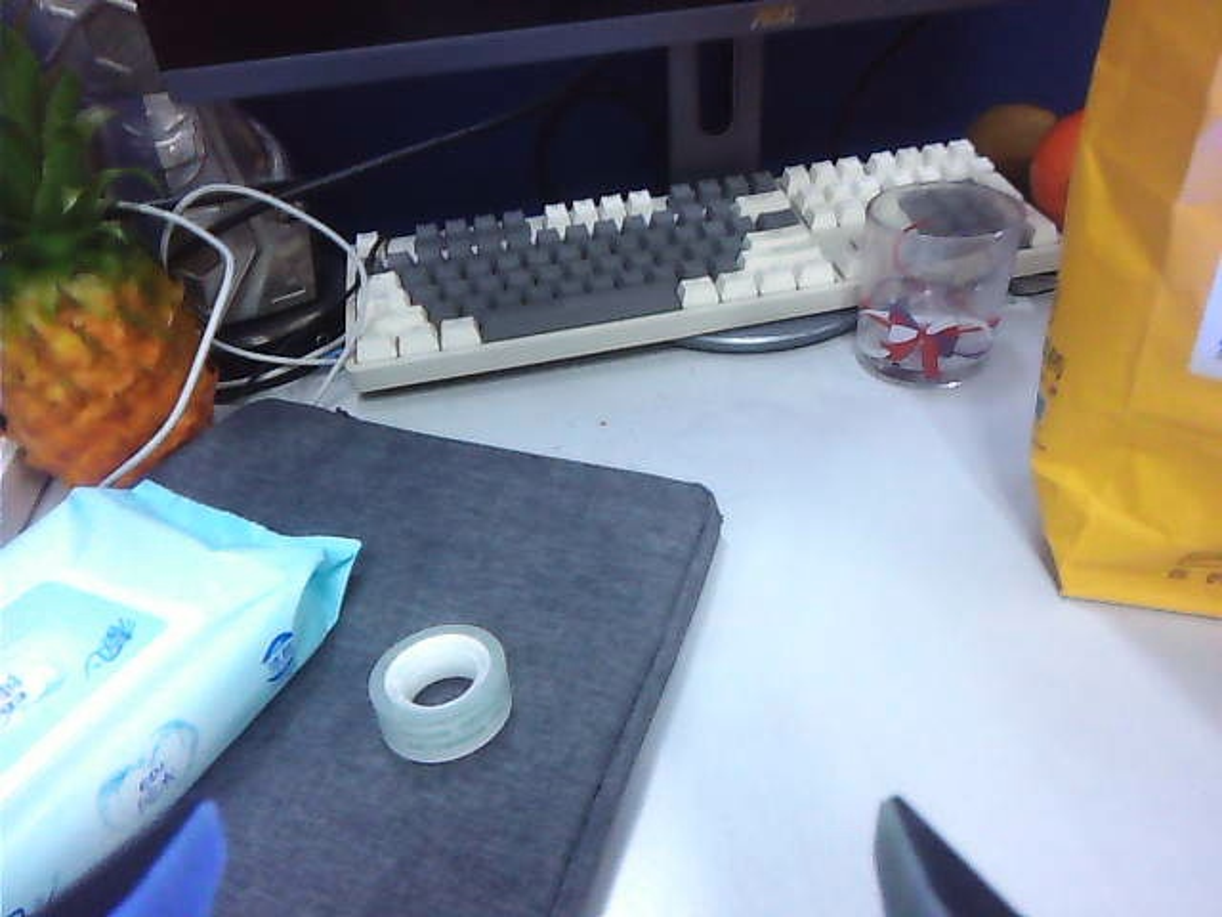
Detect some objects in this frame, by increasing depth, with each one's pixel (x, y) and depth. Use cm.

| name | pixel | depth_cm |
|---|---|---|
| clear tape roll | [457, 728] | 28.5 |
| blue wet wipes pack | [144, 629] | 28.8 |
| yellow paper bag | [1127, 453] | 31.8 |
| dark gray laptop sleeve | [590, 577] | 35.1 |
| pineapple | [98, 342] | 39.7 |
| computer monitor | [207, 50] | 40.9 |
| glass cup | [938, 258] | 43.9 |
| gray and white keyboard | [487, 293] | 52.1 |
| orange fruit | [1053, 161] | 53.6 |

